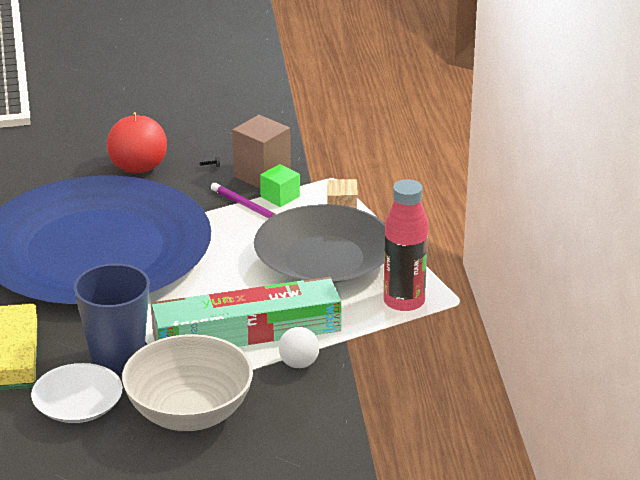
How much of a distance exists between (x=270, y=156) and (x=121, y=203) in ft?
0.604

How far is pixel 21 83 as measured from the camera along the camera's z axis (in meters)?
2.217

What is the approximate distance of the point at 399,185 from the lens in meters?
1.755

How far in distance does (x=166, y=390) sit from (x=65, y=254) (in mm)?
280

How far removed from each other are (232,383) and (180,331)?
8.9 cm

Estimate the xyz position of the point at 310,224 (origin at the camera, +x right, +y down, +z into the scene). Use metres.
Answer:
(-0.011, -0.018, 1.934)

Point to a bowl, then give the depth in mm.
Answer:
[77,392], 1692 mm

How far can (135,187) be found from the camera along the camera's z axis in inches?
78.60

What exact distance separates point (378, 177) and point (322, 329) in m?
1.488

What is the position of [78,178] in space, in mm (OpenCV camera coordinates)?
(-287, -73, 2008)

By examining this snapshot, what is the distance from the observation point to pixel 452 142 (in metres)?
3.353

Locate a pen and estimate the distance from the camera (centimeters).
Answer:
[242, 200], 198.4 centimeters

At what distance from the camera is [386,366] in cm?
274.8

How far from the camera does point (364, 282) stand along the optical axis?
1857mm

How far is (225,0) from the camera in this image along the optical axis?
2.458 m

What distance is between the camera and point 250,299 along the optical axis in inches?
69.35

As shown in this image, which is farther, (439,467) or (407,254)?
(439,467)

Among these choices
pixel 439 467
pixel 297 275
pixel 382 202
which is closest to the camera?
pixel 297 275

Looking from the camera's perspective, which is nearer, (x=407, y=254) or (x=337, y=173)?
(x=407, y=254)
